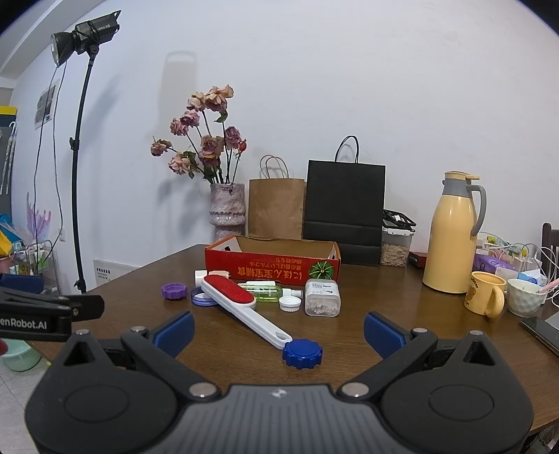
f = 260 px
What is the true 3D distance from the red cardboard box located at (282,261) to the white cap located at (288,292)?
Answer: Approximately 111 millimeters.
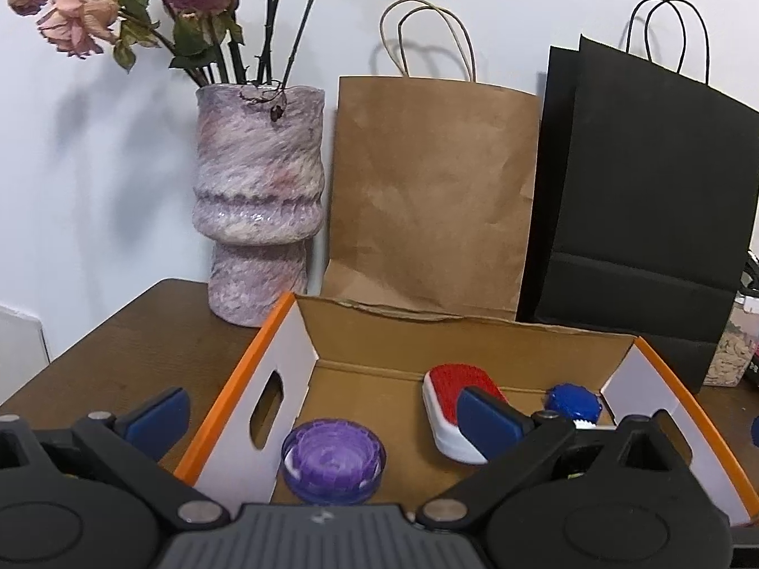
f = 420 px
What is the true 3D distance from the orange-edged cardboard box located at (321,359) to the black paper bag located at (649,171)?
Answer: Approximately 355 millimeters.
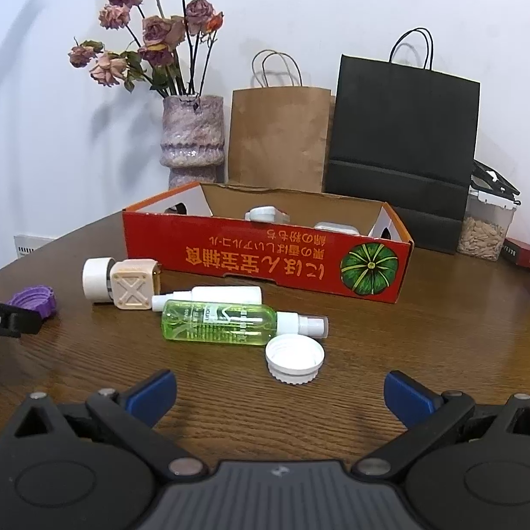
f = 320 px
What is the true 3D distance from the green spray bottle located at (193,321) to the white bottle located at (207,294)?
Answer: Approximately 41 millimeters.
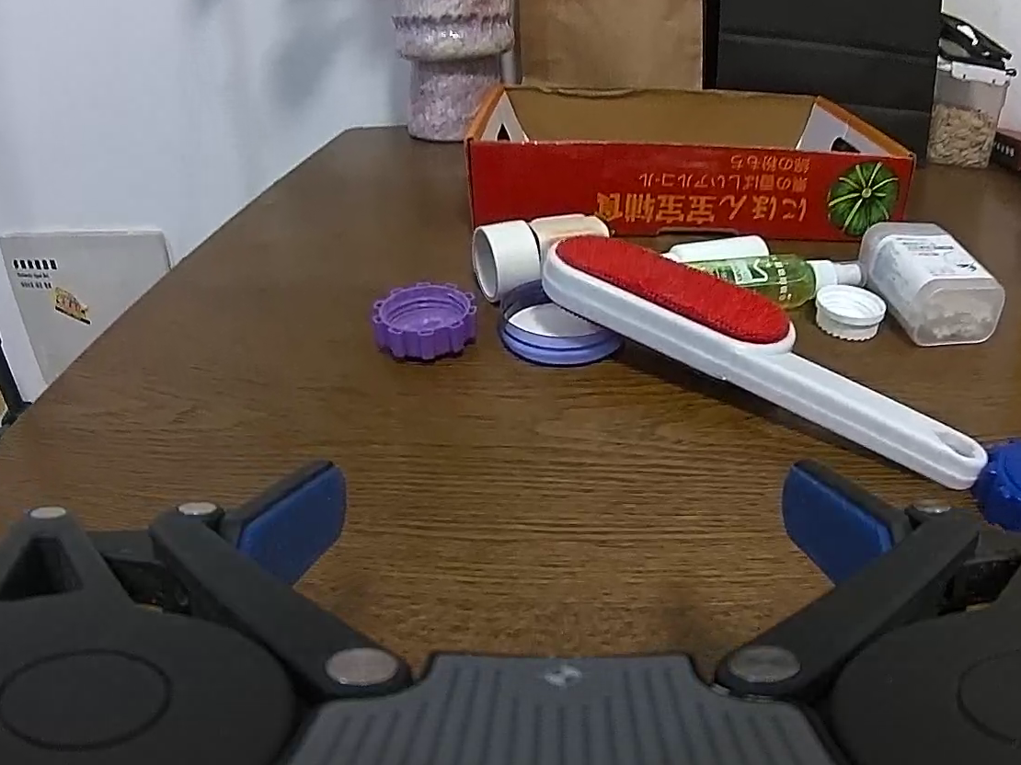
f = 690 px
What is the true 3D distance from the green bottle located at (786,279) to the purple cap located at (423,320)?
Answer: Approximately 203 millimeters.
